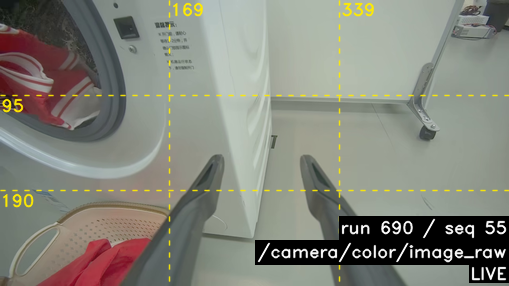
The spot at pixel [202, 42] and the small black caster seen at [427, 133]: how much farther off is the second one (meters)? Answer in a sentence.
The difference in camera distance, the small black caster seen at [427, 133] minus the spot at pixel [202, 42], is 0.498m.
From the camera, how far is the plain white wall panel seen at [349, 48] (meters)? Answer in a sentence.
The plain white wall panel seen at [349, 48] appears at a camera distance of 0.701m.
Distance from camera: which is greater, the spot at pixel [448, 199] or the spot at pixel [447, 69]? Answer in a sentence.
Comparing how far the spot at pixel [448, 199] and the spot at pixel [447, 69] are from the camera, the farther is the spot at pixel [447, 69].
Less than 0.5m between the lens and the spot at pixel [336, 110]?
nope
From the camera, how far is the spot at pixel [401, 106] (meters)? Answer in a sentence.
Looking through the camera, the spot at pixel [401, 106] is about 0.904m away.
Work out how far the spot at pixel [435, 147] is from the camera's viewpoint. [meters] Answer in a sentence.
The camera is separated from the spot at pixel [435, 147] by 0.677m.
